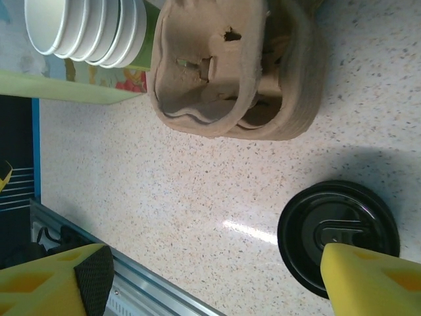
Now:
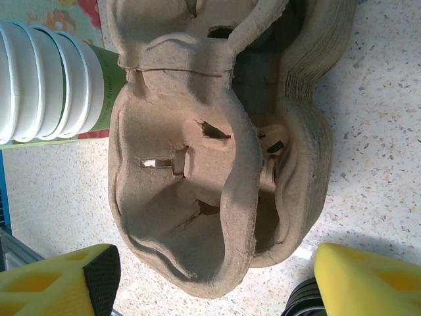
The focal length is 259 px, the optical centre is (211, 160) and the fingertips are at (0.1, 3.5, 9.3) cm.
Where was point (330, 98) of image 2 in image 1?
[329, 33]
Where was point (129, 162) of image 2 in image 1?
[168, 56]
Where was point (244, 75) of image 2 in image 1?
out of view
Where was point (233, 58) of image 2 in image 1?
out of view
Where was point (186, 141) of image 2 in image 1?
[211, 53]
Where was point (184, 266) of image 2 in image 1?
[207, 117]
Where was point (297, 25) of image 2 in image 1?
out of view
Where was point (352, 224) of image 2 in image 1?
[348, 139]
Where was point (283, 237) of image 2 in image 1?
[284, 104]
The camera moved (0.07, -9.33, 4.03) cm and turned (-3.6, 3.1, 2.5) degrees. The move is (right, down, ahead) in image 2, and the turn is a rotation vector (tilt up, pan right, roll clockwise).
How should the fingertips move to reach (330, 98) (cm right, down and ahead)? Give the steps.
Same point in image 1: (329, 33)
Lens distortion: small
With the camera's turn undone = (329, 33) rotated by (3.6, -3.1, -2.5) degrees = (310, 10)
Parallax in y = 10 − 98 = -88 px
Pixels from centre = 10 − 160 = -150 px
Depth = (focal length × move down − pixels from centre × move ahead) / parallax = (259 × (-9.33) − (-150) × 4.03) / (-88) = (-2416.47 − (-604.5)) / (-88) = -1811.97 / (-88) = 20.6 cm
Right of the camera = (x − centre x) × depth / focal length = (330 − 211) × 20.6 / 259 = 9.5 cm
Down from the camera = (y − centre y) × depth / focal length = (98 − 160) × 20.6 / 259 = -4.9 cm
Offset = (right, down, depth) − fingertips = (9.5, -4.9, 20.6) − (0.1, 3.5, 9.3) = (9.4, -8.4, 11.3) cm
Would the fingertips close on that exact spot? no
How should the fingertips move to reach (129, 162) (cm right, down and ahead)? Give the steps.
Same point in image 1: (168, 56)
Lens distortion: small
With the camera's turn undone = (168, 56) rotated by (3.6, -3.1, -2.5) degrees = (147, 38)
Parallax in y = 38 − 162 = -124 px
Pixels from centre = 38 − 160 = -122 px
Depth = (focal length × move down − pixels from centre × move ahead) / parallax = (259 × (-9.33) − (-122) × 4.03) / (-124) = (-2416.47 − (-491.66)) / (-124) = -1924.81 / (-124) = 15.5 cm
Right of the camera = (x − centre x) × depth / focal length = (129 − 211) × 15.5 / 259 = -4.9 cm
Down from the camera = (y − centre y) × depth / focal length = (162 − 160) × 15.5 / 259 = 0.1 cm
Offset = (right, down, depth) − fingertips = (-4.9, 0.1, 15.5) − (0.1, 3.5, 9.3) = (-5.0, -3.4, 6.2) cm
Would the fingertips close on that exact spot? no
